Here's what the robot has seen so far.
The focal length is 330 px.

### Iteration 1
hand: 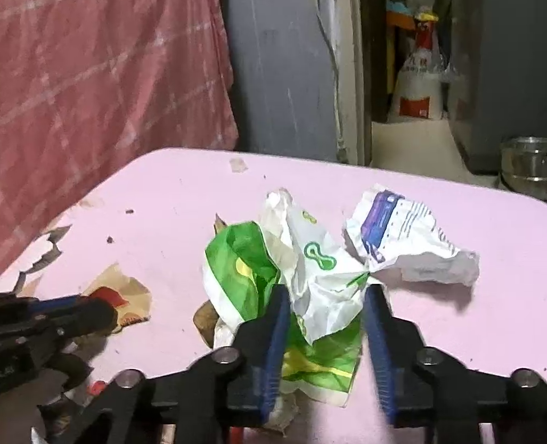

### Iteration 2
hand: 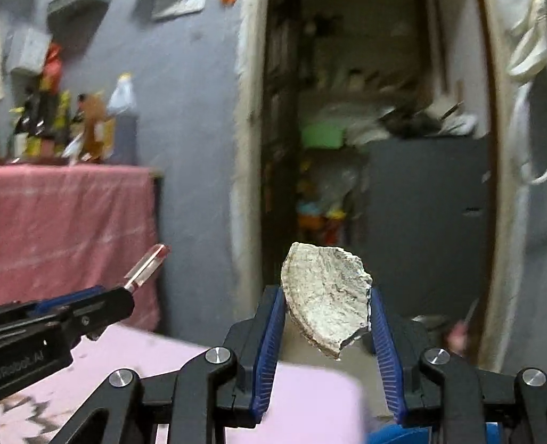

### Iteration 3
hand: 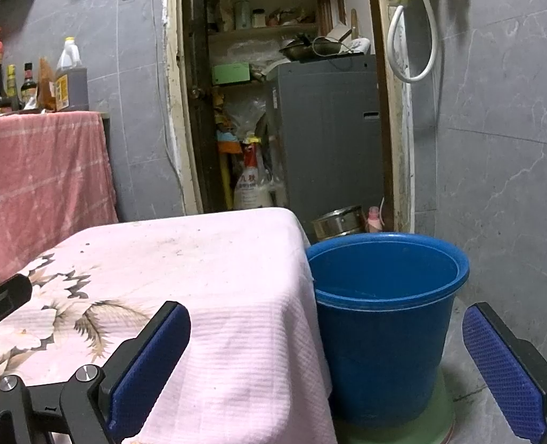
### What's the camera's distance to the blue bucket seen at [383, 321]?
About 36.2 centimetres from the camera.

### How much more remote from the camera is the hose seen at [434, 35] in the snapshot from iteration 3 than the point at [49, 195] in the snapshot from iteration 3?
Estimated 20.7 centimetres.

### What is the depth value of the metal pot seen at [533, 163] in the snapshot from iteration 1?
Close to 67.8 centimetres.

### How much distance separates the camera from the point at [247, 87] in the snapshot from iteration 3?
Somewhere near 202.5 centimetres.

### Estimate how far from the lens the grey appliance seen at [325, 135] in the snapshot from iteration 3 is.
About 135.0 centimetres.

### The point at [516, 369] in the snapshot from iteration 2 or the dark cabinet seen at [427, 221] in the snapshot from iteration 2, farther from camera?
Probably the dark cabinet seen at [427, 221] in the snapshot from iteration 2.

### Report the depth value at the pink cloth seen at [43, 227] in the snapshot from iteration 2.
45.0 centimetres, roughly.

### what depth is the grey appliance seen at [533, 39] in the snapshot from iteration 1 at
It's about 61.7 centimetres away.

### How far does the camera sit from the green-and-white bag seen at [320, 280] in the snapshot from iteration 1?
It's about 13.5 centimetres away.

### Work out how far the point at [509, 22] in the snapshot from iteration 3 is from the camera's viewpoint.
It's roughly 49.9 centimetres from the lens.

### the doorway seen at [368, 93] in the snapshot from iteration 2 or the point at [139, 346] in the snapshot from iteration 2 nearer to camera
The point at [139, 346] in the snapshot from iteration 2 is closer to the camera.

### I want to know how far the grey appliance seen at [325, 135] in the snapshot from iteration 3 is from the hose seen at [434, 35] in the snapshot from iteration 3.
Close to 65.2 centimetres.

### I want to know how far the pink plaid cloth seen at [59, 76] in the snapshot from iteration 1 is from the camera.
That's 28.6 centimetres.

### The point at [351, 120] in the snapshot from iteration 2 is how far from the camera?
Depth: 192.2 centimetres.

